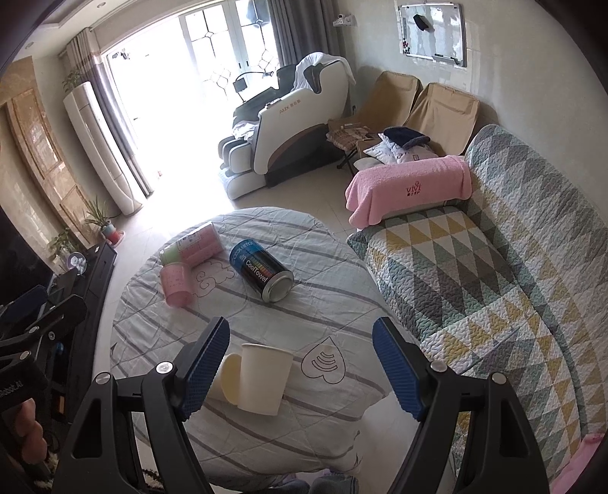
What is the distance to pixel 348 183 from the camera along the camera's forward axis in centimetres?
183.9

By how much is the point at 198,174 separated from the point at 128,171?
2.883 ft

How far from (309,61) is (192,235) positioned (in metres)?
2.070

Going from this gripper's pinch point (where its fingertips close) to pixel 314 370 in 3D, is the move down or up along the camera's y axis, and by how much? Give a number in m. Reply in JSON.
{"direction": "down", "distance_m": 0.120}

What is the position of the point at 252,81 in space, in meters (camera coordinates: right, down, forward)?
(-0.453, -1.713, 1.730)

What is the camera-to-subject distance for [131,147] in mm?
1959

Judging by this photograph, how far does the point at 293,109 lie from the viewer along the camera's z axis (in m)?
1.481

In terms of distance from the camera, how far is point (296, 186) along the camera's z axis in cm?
190.1

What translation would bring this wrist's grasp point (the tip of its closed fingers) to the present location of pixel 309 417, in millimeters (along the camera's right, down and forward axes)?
(11, 174, 134)

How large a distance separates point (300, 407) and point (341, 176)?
6.320 feet

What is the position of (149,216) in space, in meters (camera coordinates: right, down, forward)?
(-1.581, -0.469, 2.079)

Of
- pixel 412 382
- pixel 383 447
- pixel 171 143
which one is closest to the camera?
pixel 412 382

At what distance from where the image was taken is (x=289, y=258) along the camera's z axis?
44.7 centimetres

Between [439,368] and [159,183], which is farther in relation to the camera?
[159,183]

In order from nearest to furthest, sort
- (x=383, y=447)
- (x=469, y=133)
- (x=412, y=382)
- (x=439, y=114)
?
1. (x=412, y=382)
2. (x=383, y=447)
3. (x=469, y=133)
4. (x=439, y=114)

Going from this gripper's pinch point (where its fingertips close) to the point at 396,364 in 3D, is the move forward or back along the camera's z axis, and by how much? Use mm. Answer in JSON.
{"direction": "back", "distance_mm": 44}

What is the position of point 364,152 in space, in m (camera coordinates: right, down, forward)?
(0.410, -0.683, 1.328)

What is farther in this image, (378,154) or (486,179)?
(378,154)

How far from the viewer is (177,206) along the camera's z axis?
2.066 meters

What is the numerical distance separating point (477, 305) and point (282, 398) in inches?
29.71

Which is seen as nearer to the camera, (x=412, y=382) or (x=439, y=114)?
(x=412, y=382)

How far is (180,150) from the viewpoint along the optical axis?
104.27 inches

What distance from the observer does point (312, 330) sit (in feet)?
1.145

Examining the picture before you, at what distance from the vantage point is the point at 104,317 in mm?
1315

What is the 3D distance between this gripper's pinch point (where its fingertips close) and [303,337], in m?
0.229

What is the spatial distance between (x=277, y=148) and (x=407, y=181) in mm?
1166

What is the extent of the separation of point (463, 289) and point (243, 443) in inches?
32.58
